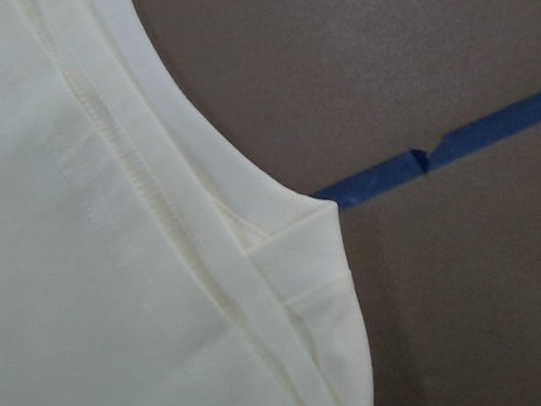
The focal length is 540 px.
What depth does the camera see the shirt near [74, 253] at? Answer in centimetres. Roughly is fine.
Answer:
19 centimetres or so.
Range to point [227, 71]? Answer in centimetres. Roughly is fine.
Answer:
I'd say 21 centimetres.
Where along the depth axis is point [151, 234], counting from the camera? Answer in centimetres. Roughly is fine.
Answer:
Approximately 19 centimetres.
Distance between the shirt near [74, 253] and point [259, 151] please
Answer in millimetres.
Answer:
Close to 74 millimetres.
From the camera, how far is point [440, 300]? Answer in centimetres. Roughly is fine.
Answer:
Approximately 17 centimetres.
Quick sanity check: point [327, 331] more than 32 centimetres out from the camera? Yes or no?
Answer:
no
